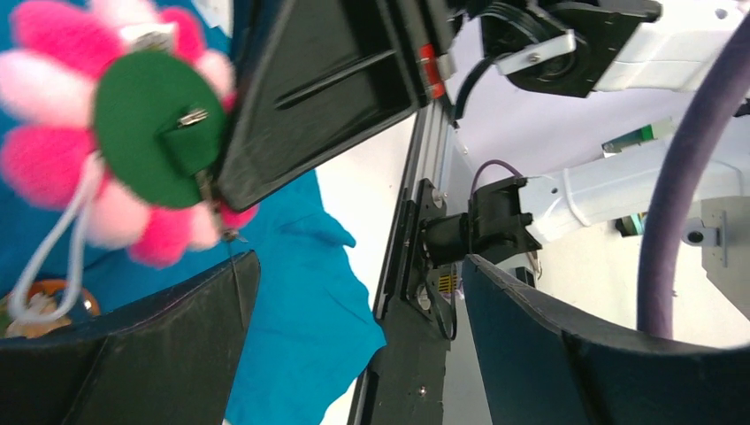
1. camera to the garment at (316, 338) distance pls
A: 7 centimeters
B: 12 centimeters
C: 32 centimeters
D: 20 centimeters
C
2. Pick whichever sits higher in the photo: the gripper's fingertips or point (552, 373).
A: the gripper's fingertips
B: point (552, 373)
A
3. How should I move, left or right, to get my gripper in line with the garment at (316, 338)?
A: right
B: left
B
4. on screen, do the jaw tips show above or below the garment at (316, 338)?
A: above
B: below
A
